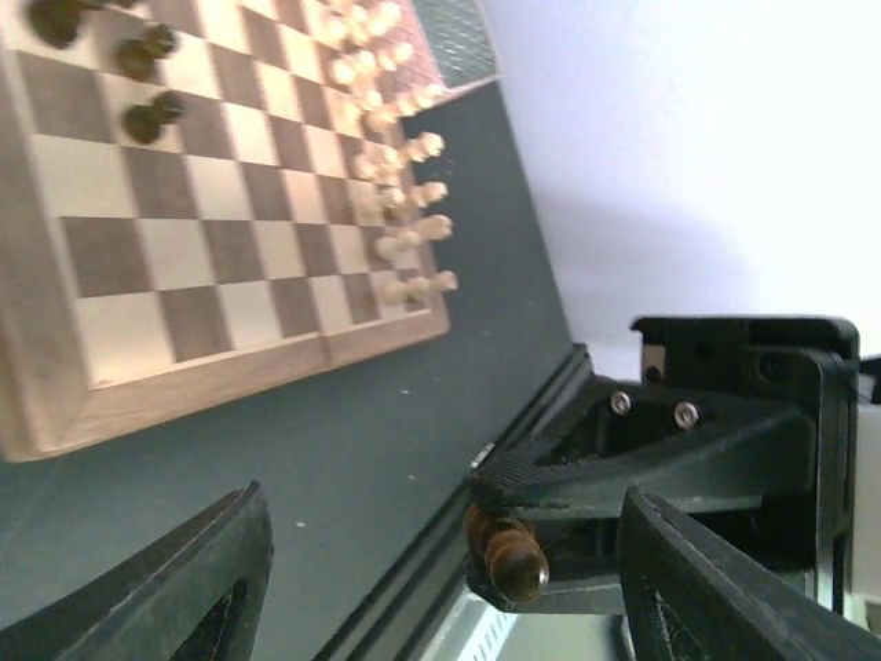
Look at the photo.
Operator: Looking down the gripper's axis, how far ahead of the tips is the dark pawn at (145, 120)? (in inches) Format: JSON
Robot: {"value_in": 6.4}
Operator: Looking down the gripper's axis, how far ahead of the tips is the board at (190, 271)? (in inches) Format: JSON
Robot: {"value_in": 5.9}
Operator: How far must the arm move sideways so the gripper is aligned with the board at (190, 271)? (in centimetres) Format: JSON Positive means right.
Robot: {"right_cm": -11.3}
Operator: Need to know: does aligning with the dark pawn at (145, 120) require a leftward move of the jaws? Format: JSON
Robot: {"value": true}
